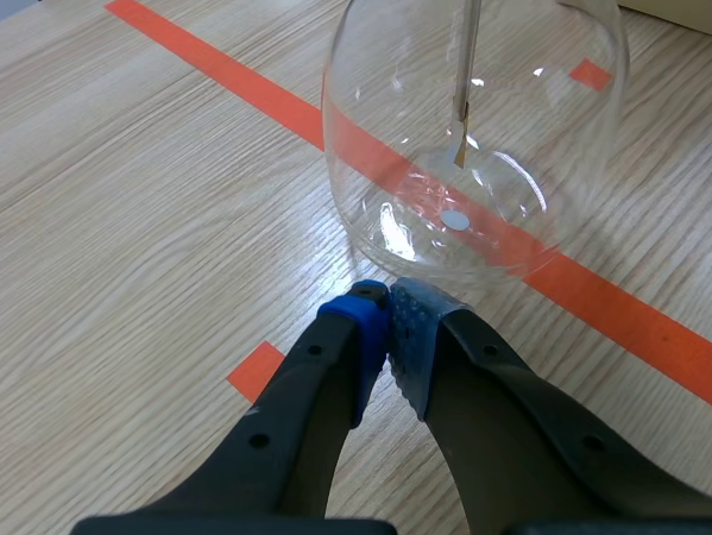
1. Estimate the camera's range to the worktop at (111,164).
Around 24.6 centimeters.
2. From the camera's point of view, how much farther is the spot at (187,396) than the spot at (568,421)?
About 8.3 centimeters.
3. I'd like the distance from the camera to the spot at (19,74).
About 31.3 centimeters.
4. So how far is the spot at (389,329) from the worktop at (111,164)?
The distance is about 18.7 centimeters.
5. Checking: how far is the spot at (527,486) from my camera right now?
8.5 centimeters or so.
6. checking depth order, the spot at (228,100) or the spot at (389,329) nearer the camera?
the spot at (389,329)
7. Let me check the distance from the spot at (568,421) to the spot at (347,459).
They're about 8.3 centimeters apart.
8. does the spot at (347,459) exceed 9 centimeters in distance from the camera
yep
